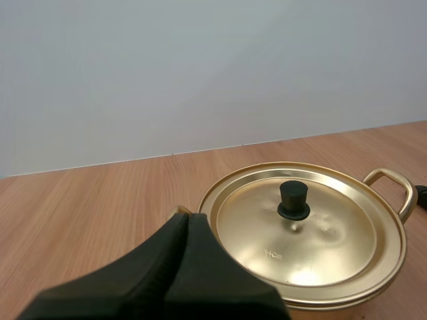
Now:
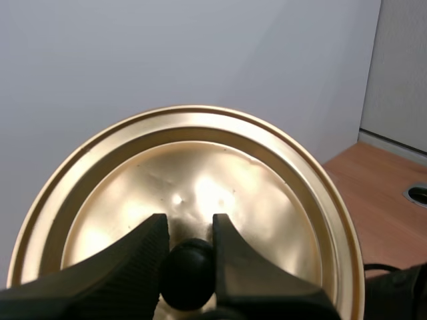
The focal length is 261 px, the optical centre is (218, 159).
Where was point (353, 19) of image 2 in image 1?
out of view
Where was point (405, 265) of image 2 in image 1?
out of view
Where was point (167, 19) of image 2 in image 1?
out of view
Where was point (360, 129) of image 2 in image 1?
out of view
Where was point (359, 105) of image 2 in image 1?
out of view
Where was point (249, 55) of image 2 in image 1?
out of view
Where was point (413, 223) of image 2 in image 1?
out of view
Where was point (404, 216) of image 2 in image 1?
out of view
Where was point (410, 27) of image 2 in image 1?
out of view
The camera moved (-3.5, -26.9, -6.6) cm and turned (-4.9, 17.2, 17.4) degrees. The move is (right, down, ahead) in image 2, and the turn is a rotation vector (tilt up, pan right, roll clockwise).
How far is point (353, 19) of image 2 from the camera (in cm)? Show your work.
Same point in image 1: out of view, so can't triangulate
Depth by eye ≈ 52.8 cm
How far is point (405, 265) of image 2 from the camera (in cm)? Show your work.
Same point in image 1: out of view, so can't triangulate
Depth by eye ≈ 46.8 cm
